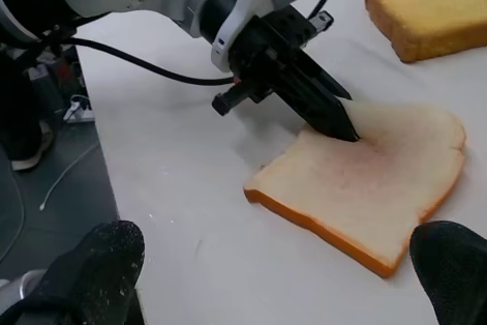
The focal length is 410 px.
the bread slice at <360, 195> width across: 4.0 in
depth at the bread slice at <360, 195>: 9.6 in
